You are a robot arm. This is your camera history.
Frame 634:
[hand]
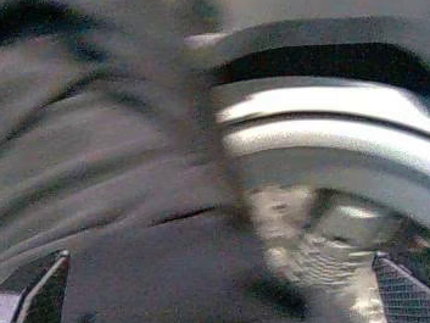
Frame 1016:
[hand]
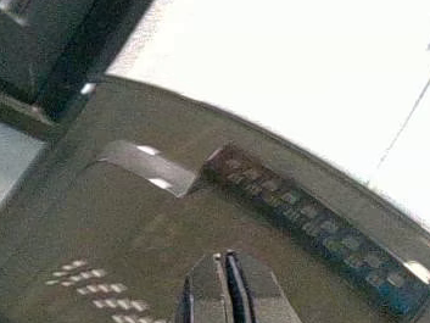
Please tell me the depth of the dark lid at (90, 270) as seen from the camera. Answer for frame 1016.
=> approximately 0.328 m
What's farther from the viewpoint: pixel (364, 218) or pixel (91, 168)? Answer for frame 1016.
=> pixel (91, 168)
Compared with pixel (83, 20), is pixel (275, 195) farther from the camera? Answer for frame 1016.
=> no
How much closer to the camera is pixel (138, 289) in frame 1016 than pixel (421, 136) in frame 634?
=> 0.123 m
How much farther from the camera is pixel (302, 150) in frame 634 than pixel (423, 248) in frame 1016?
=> 0.200 m
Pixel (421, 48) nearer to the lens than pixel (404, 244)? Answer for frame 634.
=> yes
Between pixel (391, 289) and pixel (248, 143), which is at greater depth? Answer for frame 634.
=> pixel (248, 143)
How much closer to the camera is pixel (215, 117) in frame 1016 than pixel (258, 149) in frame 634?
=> 0.127 m
